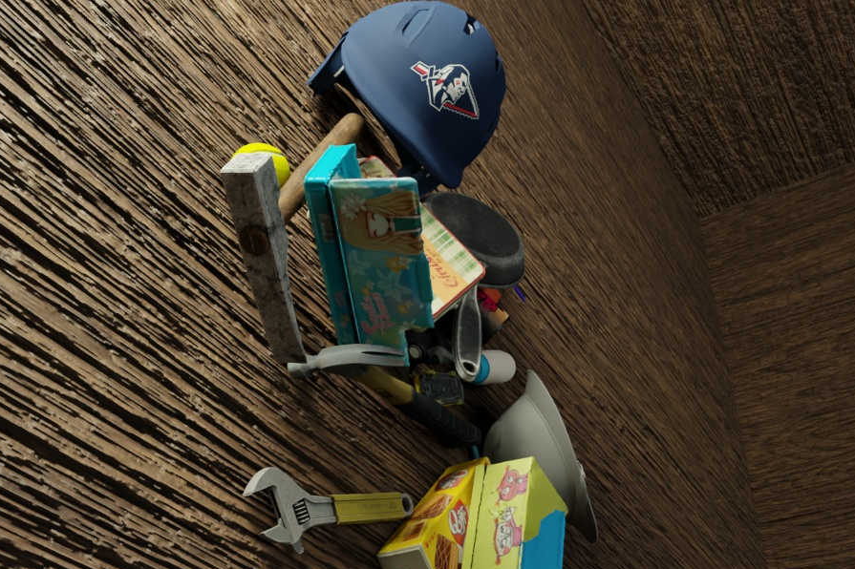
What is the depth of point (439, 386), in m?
1.151
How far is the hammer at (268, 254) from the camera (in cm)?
94.6
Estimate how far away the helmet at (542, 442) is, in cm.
124.0
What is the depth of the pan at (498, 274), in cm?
114.9
